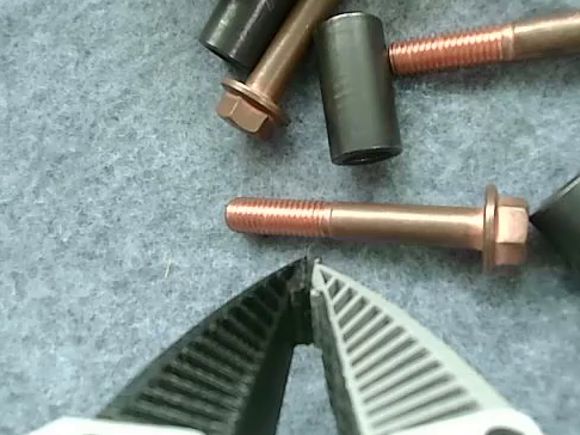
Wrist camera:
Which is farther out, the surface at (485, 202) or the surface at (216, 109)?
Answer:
the surface at (216, 109)
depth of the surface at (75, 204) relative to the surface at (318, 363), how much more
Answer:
2.3 centimetres
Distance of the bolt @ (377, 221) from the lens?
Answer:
13.1 centimetres
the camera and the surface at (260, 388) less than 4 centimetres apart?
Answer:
no
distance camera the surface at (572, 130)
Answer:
12.7 centimetres
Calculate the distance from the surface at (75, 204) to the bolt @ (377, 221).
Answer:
9.2 centimetres
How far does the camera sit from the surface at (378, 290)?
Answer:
13.9 centimetres
